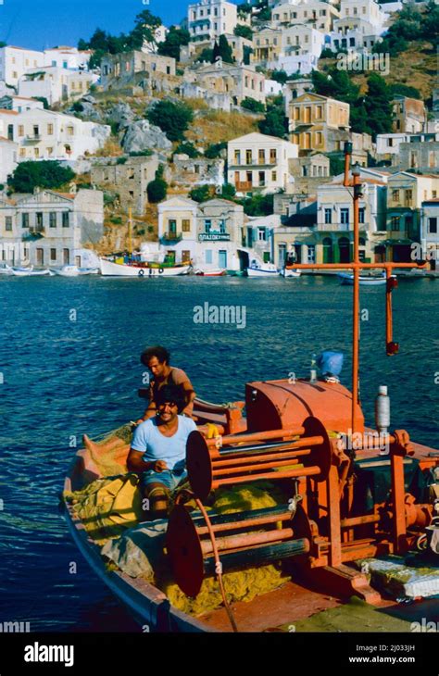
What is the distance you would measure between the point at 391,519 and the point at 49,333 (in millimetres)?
35384

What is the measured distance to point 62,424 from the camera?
20953mm

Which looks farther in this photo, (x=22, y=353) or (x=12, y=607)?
(x=22, y=353)

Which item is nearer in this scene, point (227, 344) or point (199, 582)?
point (199, 582)

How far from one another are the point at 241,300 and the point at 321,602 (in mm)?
52199

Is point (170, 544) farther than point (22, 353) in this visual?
No

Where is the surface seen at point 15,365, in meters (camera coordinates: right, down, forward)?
(-7.49, 1.00, 31.77)

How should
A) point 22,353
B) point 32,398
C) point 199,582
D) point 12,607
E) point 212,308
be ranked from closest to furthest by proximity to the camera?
1. point 199,582
2. point 12,607
3. point 32,398
4. point 22,353
5. point 212,308

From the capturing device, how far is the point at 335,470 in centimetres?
834

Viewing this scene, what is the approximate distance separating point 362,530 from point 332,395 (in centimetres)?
206

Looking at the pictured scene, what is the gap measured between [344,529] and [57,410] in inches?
594

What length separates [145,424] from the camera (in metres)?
9.88

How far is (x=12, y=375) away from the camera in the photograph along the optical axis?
95.8 ft

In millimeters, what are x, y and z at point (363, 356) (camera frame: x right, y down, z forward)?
(5761, 722, 34625)

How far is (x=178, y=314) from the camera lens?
168ft

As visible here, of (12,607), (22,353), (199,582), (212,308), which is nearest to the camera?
(199,582)

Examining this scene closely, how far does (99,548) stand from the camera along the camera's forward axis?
9.50 metres

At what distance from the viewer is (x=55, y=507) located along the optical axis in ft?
46.5

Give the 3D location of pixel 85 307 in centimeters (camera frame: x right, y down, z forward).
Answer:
(-888, -200, 5744)

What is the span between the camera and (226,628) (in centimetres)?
796

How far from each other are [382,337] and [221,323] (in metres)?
10.5

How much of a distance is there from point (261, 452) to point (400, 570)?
1.74 m

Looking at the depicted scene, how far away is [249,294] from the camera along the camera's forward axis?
6519cm
